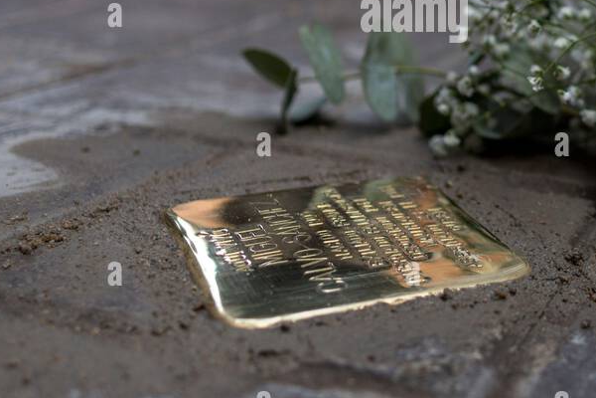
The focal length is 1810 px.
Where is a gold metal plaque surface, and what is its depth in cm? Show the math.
Location: (336, 249)
Opposite edges: (189, 254), (521, 259)
Span in the image = √((521 - 189)² + (259 - 254)²) = 332 px
Real span ≈ 10.8 cm
Distance from the camera = focal length · real span / span in the image = 1810 · 10.8 / 332 = 58.9 cm
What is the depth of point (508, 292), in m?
0.56
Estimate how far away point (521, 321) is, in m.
0.54
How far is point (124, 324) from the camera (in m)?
0.53
